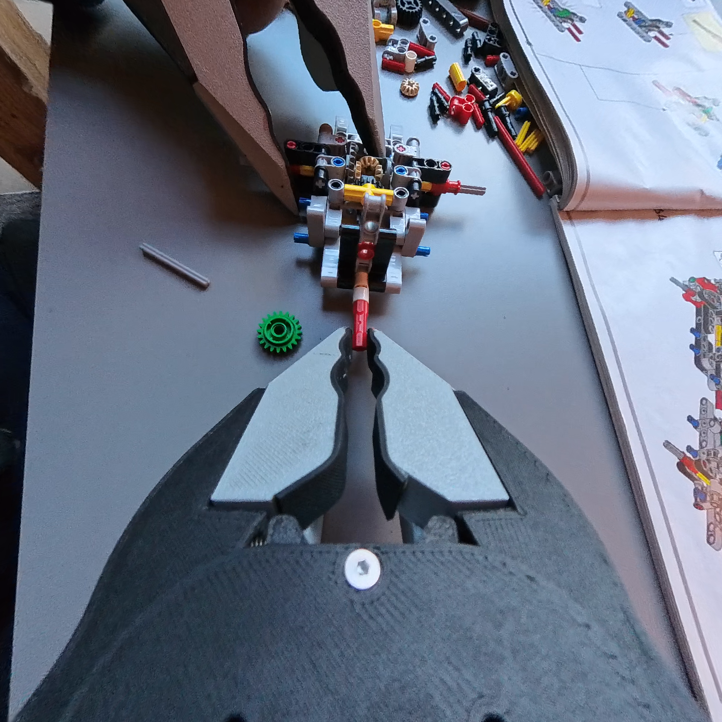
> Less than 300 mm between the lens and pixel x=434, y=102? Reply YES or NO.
YES
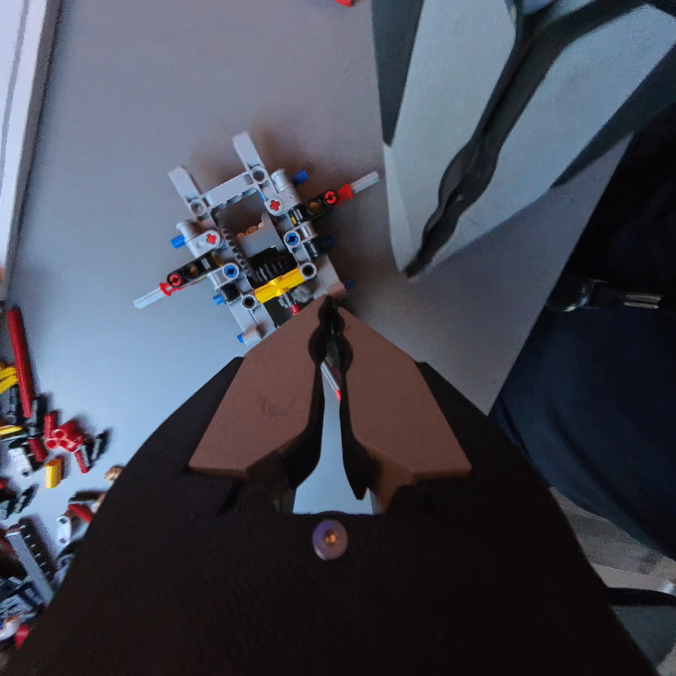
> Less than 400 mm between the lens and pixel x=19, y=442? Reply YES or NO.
YES
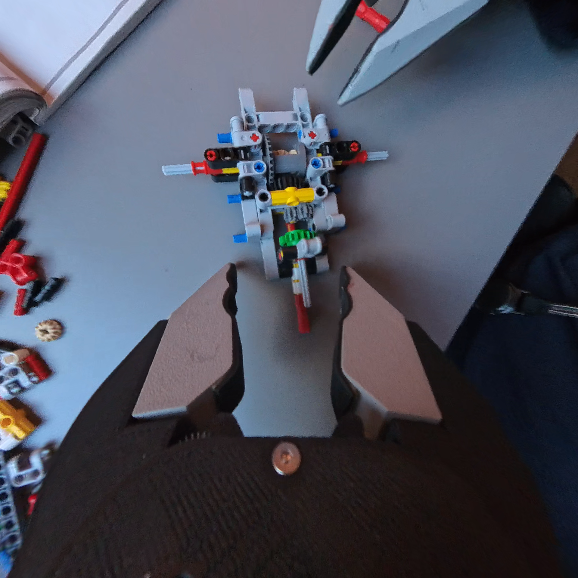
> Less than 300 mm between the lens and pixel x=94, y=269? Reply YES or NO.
YES
